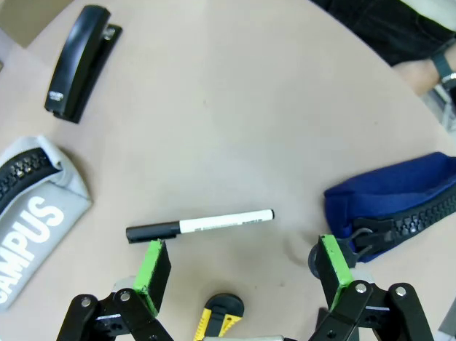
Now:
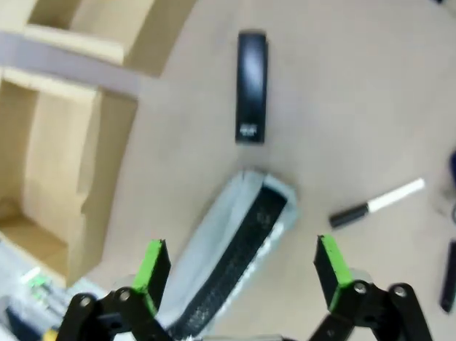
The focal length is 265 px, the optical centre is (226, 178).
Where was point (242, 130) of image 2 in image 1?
[51, 93]
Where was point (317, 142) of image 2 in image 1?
[133, 134]
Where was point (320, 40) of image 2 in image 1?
[177, 35]
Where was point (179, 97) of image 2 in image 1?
[32, 67]
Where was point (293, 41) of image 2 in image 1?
[148, 33]
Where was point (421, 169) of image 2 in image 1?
[271, 199]
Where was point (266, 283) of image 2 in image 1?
[50, 292]
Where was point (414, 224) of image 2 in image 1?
[255, 271]
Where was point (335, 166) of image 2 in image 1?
[147, 167]
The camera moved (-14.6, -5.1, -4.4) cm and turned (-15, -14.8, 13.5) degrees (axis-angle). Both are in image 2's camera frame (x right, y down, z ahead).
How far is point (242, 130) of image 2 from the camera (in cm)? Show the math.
Match in image 1: (51, 93)
Lens distortion: too large to triangulate
Depth by eye ~ 26.2 cm
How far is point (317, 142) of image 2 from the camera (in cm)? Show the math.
Match in image 1: (133, 134)
Lens distortion: too large to triangulate
Depth by eye ~ 28.9 cm
